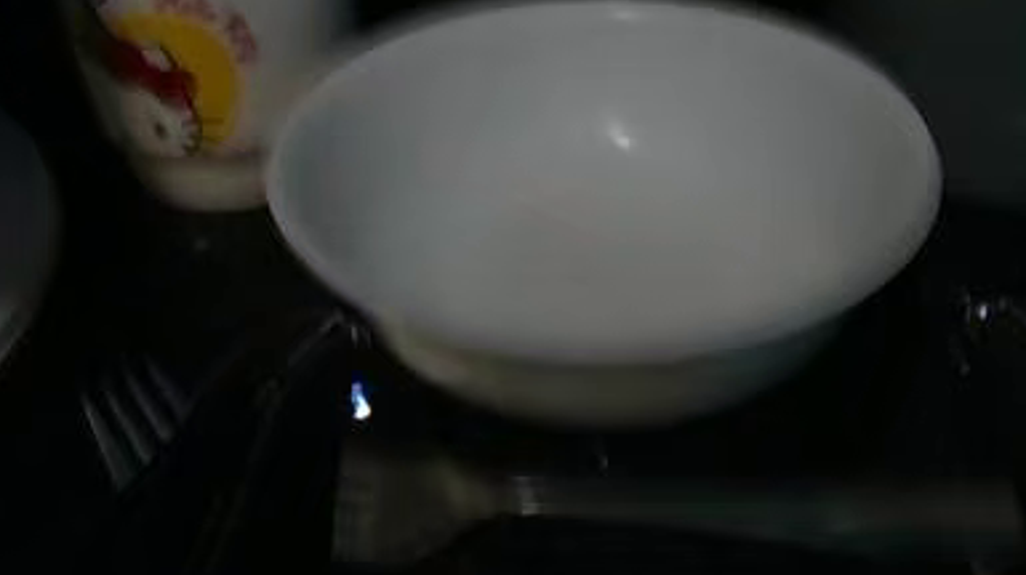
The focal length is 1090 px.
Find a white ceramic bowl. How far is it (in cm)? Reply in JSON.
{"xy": [600, 208], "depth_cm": 30.7}
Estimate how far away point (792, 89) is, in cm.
29.6
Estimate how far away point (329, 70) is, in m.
0.33
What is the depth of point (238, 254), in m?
0.32
